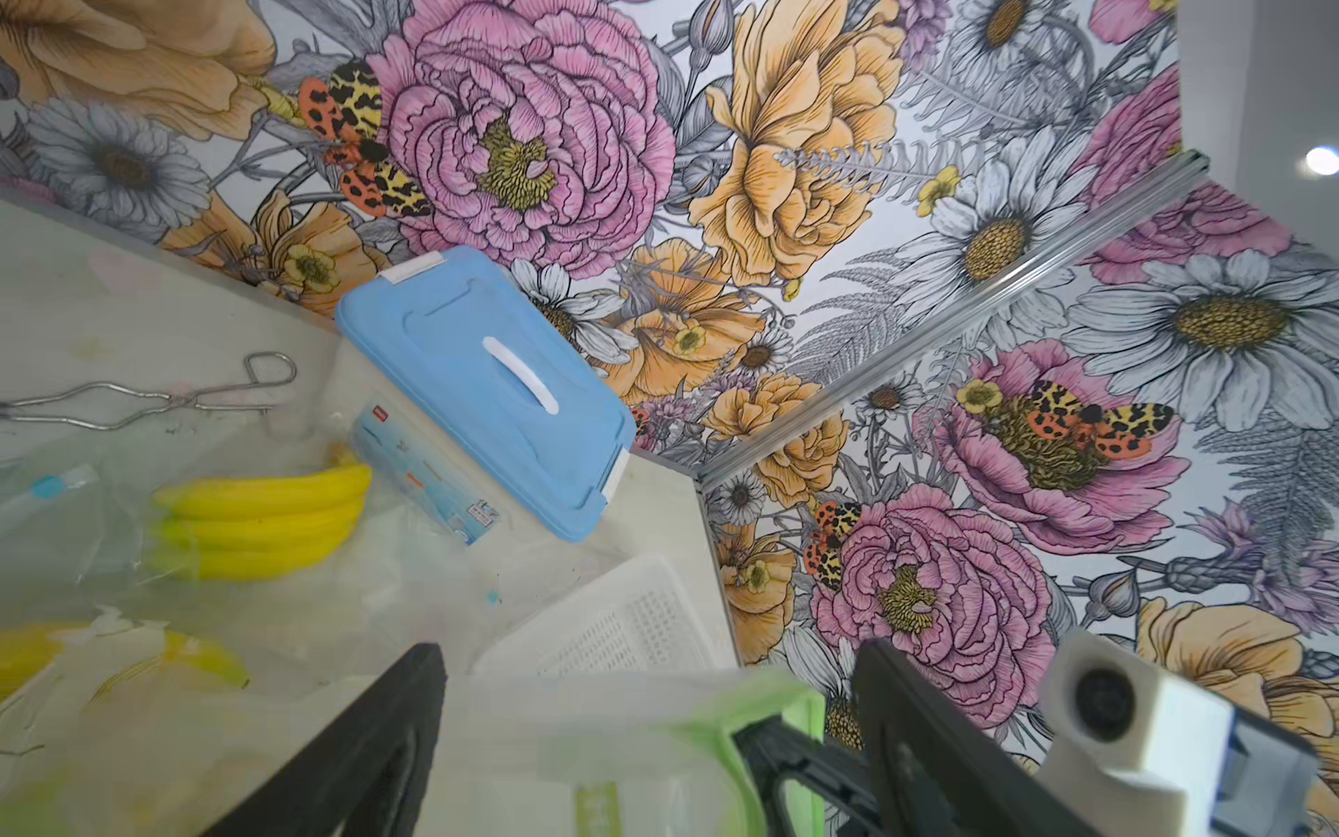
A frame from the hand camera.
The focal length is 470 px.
Estimate the banana's real width, not how big it looks in the image. -> 0.094 m.
Which sits closer to the camera, the blue-lidded box or the white basket, in this frame? -> The blue-lidded box.
